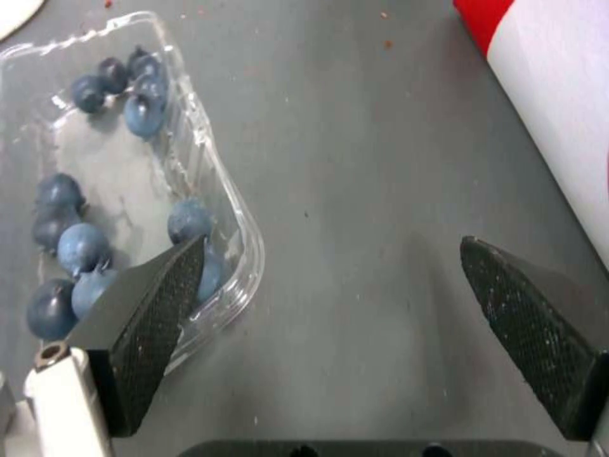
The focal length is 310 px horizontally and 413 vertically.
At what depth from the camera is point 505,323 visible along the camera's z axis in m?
0.093

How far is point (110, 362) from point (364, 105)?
0.172 m

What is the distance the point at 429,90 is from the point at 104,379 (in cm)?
20.4

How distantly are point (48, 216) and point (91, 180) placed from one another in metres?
0.030

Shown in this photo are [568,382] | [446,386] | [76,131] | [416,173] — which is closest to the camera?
[568,382]

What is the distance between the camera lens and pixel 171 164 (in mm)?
182

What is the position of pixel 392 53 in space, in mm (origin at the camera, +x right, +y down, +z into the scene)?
(65, -97, 222)

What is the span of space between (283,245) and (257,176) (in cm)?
4.0

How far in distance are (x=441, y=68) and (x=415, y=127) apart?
5.5cm

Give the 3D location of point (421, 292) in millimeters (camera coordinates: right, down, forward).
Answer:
(51, 20, 131)

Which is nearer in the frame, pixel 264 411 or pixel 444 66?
pixel 264 411

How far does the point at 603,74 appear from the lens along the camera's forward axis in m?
0.113

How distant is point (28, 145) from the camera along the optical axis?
0.200 meters

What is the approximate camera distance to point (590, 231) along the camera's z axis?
0.423 feet

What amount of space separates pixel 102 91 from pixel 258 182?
128 mm

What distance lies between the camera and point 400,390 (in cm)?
11.4

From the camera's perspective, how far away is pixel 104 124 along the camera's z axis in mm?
204

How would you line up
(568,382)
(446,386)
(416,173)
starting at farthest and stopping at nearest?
(416,173) > (446,386) > (568,382)

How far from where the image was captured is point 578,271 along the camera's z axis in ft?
0.431

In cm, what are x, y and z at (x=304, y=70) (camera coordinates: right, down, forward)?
(0.1, -8.7, 22.0)

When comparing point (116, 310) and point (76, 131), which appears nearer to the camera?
point (116, 310)

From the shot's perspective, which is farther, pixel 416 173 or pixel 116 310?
pixel 416 173

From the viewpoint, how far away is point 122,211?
0.555ft
